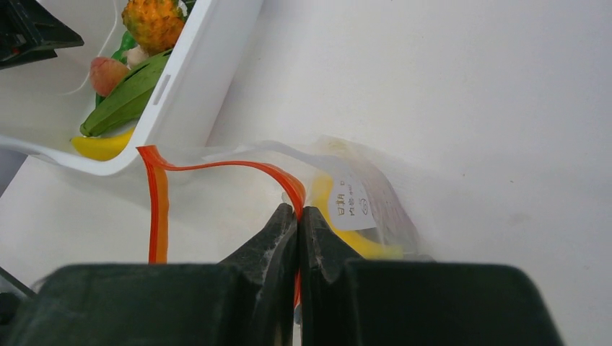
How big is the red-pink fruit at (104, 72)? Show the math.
Actual size ≈ 5.7 cm
Edge pixels: (93, 86), (115, 60)
Size in the image = √((115 − 93)² + (86 − 60)²) = 34 px
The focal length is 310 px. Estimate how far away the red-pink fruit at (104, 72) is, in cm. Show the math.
Depth = focal length × actual size / size in the image = 310 × 5.7 / 34 = 52.0 cm
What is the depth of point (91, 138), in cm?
50.2
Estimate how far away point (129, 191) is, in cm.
49.1
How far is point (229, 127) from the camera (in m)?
0.480
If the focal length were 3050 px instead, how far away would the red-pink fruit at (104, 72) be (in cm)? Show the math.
Depth = focal length × actual size / size in the image = 3050 × 5.7 / 34 = 511.3 cm
